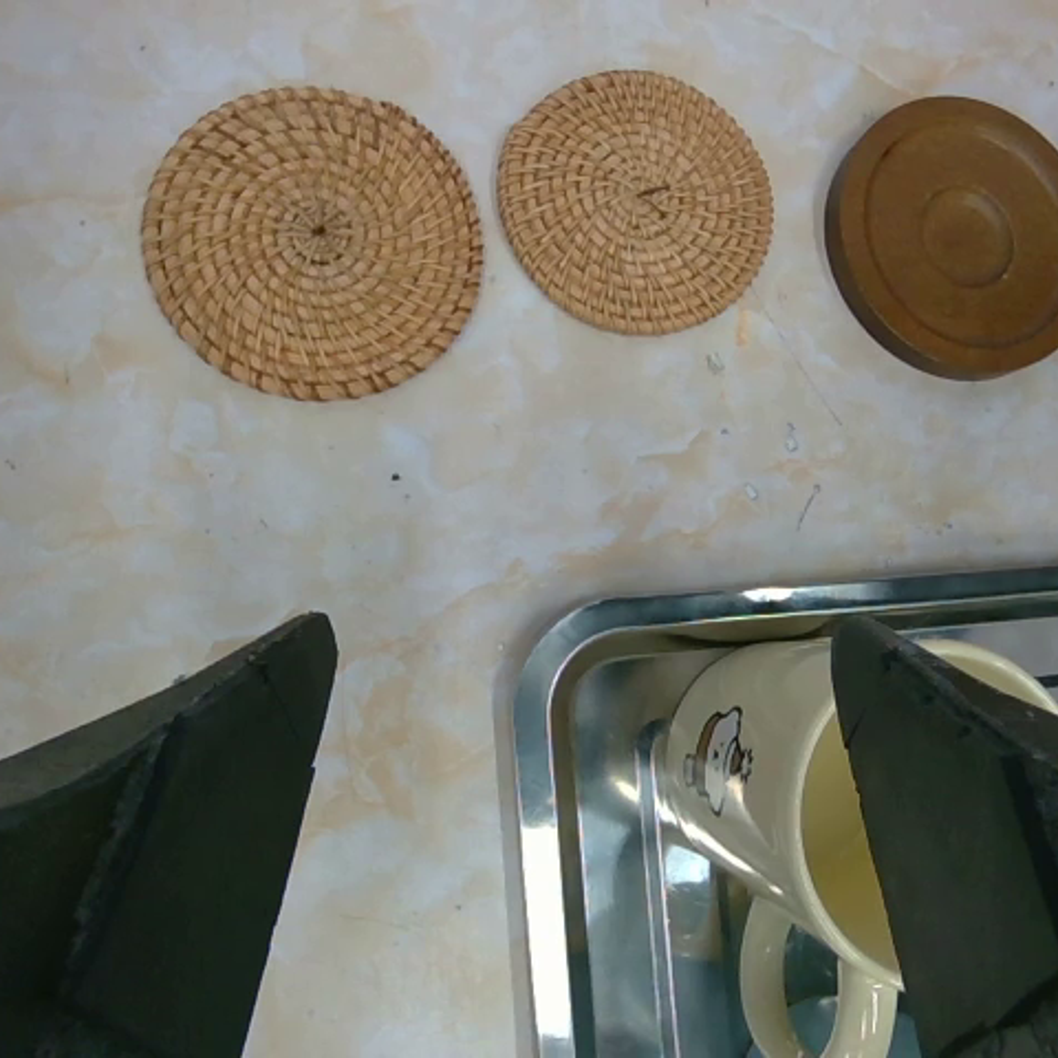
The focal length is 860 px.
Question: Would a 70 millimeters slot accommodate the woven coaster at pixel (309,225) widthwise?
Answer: no

